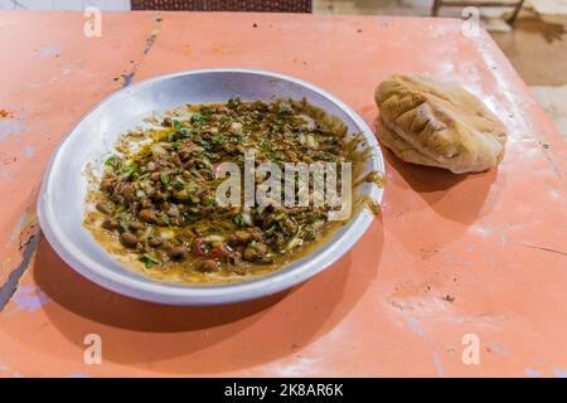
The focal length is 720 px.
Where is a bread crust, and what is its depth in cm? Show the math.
Location: (437, 125)
Edge pixels: (374, 97), (503, 153)
Size in pixels = √((503 - 374)² + (153 - 97)²) = 141 px
Real size ≈ 11.0 cm
Distance = focal length × real size / size in pixels = 720 × 11.0 / 141 = 56.2 cm
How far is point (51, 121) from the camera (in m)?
0.615
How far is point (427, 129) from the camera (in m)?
0.551
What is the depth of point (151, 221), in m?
0.521
